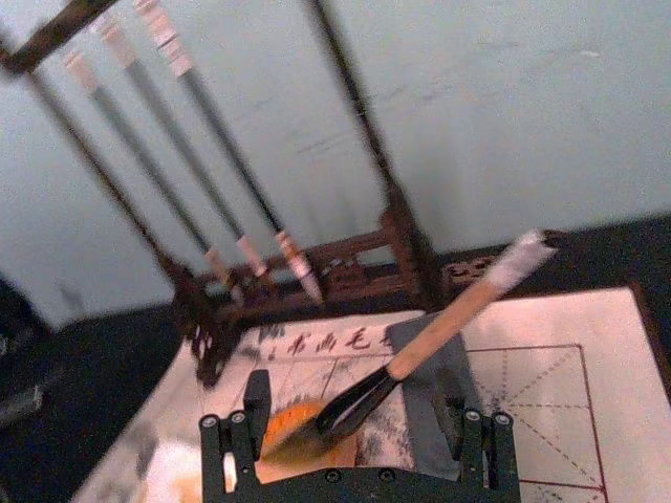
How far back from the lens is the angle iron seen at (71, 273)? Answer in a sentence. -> There isn't an angle iron in this view.
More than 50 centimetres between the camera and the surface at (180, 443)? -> no
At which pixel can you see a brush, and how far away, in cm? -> (452, 325), 22.0 centimetres
